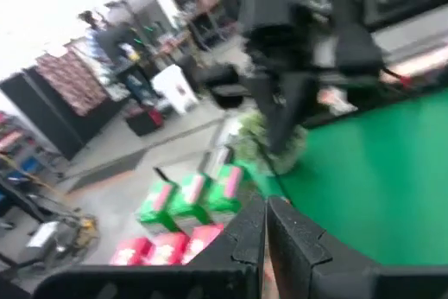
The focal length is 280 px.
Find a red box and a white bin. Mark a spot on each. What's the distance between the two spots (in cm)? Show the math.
Red box: pixel (205, 233), depth ≈ 30.4 cm
White bin: pixel (169, 82), depth ≈ 380.5 cm
Offset in the image plane ≈ 144.4 cm
Depth offset = 380.5 - 30.4 = 350.1 cm
Distance = √(offset in the image plane² + depth offset²) = √(144.4² + 350.1²) = 378.7 cm
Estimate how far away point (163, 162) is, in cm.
311.8
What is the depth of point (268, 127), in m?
0.268
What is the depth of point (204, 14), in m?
5.422
